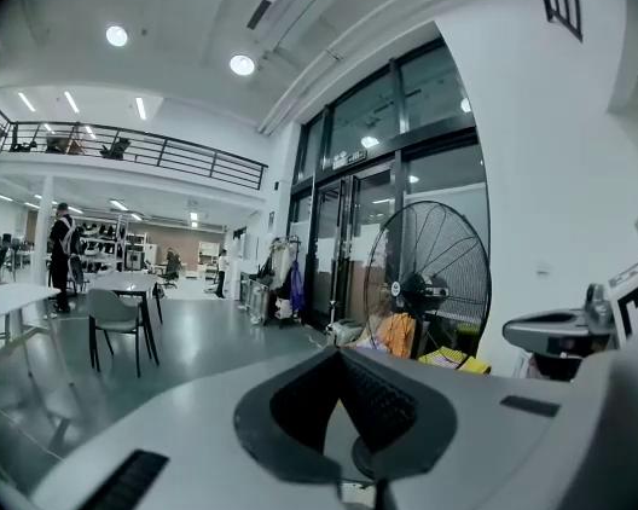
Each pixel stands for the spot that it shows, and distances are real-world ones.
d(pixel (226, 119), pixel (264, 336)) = 5.2m
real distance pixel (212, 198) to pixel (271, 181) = 1.4m
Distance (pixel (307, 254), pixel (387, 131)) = 2.3m
